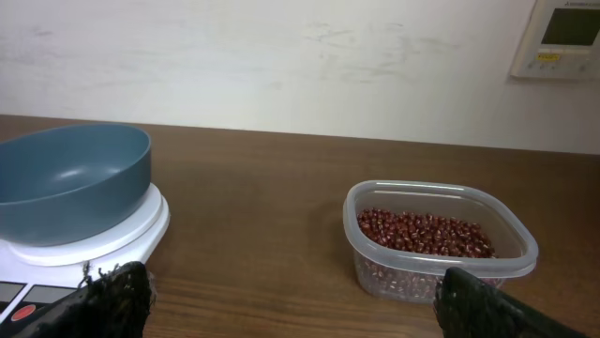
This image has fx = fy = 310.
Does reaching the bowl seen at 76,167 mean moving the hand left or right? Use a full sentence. The bowl seen at 76,167 lies to the gripper's left.
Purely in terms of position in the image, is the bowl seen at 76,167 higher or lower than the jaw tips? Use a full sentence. In the image, the bowl seen at 76,167 appears higher than the jaw tips.
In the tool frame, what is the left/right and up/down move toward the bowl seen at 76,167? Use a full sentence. The sideways and vertical offset from the gripper's axis to the bowl seen at 76,167 is 272 mm to the left and 81 mm down.
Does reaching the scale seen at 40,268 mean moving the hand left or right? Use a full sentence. The scale seen at 40,268 lies to the gripper's left.
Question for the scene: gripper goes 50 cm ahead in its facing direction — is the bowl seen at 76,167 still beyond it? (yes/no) No
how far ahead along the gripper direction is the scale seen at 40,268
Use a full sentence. Along the gripper's pointing direction, the scale seen at 40,268 lies ahead of the fingertips by 140 mm.
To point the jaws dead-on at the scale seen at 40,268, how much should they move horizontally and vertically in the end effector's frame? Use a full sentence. The in-plane displacement from the gripper axis to the scale seen at 40,268 amounts to 236 mm to the left and 127 mm down.
